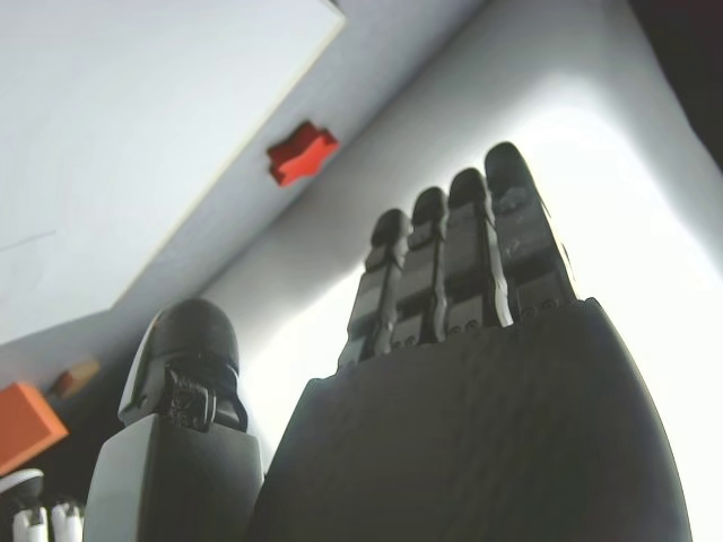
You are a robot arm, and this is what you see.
How far away from the viewer does the spot at (151, 163) sit?
(A) 5 inches
(B) 4 inches
(C) 8 inches
(C)

Need the closer of the spot at (354, 27) and the spot at (664, 133) to the camera.
(A) the spot at (664, 133)
(B) the spot at (354, 27)
(B)

Which of the two, the spot at (493, 116) or the spot at (70, 108), is further from the camera?
(A) the spot at (493, 116)
(B) the spot at (70, 108)
(A)

What distance is there between the spot at (70, 108) and the spot at (151, 163)?
(A) 4 inches
(B) 2 inches
(C) 1 inch
(B)

Which one is closer up, the spot at (626, 128) or the spot at (12, 112)?
(A) the spot at (12, 112)
(B) the spot at (626, 128)
(A)

